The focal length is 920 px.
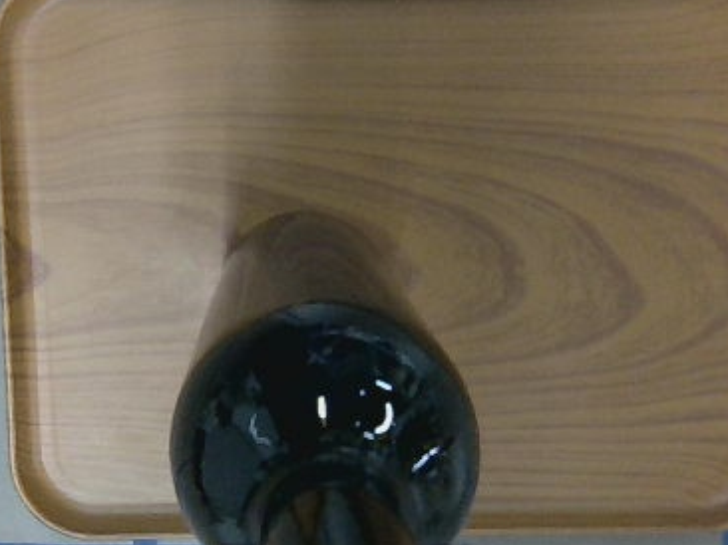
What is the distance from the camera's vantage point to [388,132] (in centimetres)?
36.0

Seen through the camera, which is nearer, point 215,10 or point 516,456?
point 215,10

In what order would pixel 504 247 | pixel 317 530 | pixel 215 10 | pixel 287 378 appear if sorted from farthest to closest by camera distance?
pixel 504 247 > pixel 215 10 > pixel 287 378 > pixel 317 530

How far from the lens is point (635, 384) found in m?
0.382

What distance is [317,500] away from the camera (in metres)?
0.171

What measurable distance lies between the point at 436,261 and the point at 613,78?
9.7cm

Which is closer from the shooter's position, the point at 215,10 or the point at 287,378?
the point at 287,378

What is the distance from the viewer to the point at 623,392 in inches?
15.02

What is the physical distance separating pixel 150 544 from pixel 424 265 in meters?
0.161

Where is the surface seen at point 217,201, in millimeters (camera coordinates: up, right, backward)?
(28, -57, -357)

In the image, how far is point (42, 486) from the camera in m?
0.364

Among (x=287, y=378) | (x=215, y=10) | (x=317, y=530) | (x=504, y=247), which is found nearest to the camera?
(x=317, y=530)

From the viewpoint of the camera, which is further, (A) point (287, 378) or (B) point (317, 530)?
(A) point (287, 378)

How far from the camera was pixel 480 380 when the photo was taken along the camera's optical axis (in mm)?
376

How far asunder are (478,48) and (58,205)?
17.4 centimetres

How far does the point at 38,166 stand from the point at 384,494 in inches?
9.01

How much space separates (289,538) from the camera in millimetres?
161

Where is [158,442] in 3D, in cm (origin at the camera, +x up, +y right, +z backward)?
(-6.9, -8.4, -36.8)

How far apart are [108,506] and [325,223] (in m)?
0.147

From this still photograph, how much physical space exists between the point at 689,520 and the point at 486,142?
0.574 feet

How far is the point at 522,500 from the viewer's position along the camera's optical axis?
38.4cm

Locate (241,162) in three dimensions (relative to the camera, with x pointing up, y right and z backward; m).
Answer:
(0.043, -0.048, -0.356)

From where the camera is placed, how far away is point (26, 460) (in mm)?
361
